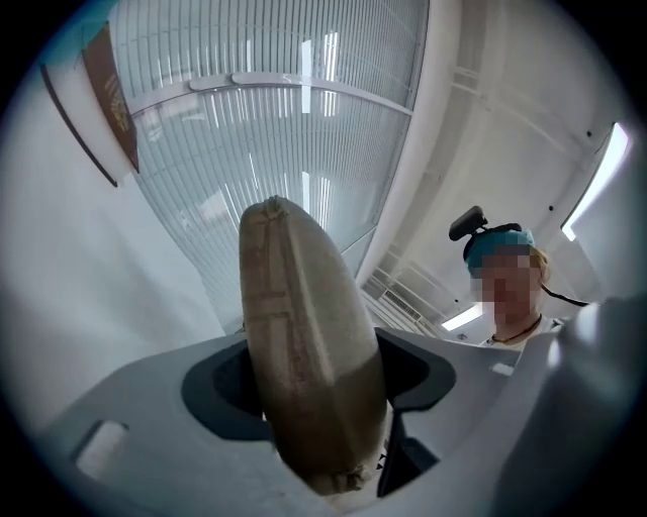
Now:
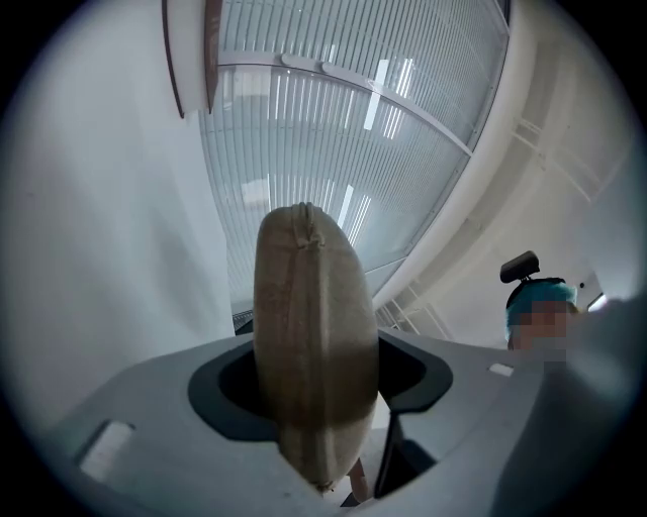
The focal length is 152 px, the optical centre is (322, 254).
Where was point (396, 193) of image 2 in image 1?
[349, 169]
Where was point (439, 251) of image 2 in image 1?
[407, 211]
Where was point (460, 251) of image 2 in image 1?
[427, 206]
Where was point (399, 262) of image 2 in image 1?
[372, 231]
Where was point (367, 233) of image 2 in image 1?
[335, 213]
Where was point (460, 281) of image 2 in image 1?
[434, 233]
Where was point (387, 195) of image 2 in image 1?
[340, 174]
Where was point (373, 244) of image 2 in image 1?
[341, 223]
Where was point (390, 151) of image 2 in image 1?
[332, 132]
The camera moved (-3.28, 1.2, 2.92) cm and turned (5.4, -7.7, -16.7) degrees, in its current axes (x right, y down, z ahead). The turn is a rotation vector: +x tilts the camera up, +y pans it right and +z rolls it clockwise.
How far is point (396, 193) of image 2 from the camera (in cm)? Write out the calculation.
Same point in image 1: (349, 169)
Lens distortion: too large to triangulate
Estimated depth ≈ 74.2 cm
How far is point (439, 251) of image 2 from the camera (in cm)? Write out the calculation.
Same point in image 1: (407, 211)
Lens distortion: too large to triangulate
Estimated depth ≈ 214.9 cm
